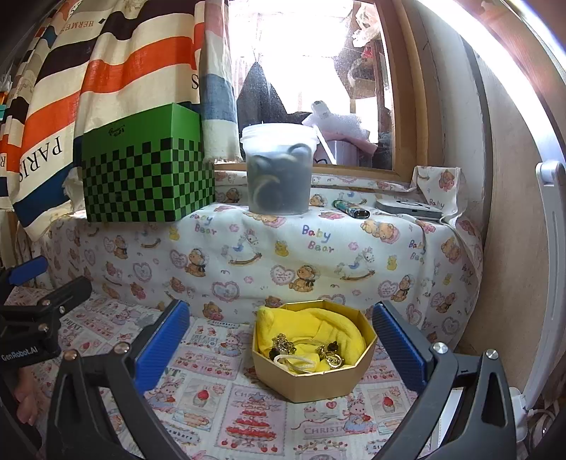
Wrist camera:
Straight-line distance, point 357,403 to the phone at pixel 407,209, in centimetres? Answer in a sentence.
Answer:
Point 357,403 and the phone at pixel 407,209 sit about 23.8 centimetres from each other.
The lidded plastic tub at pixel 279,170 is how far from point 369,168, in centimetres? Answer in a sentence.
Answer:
The segment joining point 369,168 and the lidded plastic tub at pixel 279,170 has a length of 22.0 centimetres.
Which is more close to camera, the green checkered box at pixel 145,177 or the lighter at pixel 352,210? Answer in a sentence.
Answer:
Comparing how far the green checkered box at pixel 145,177 and the lighter at pixel 352,210 are from the camera, the nearer is the green checkered box.
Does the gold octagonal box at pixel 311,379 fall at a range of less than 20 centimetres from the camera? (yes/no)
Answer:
yes
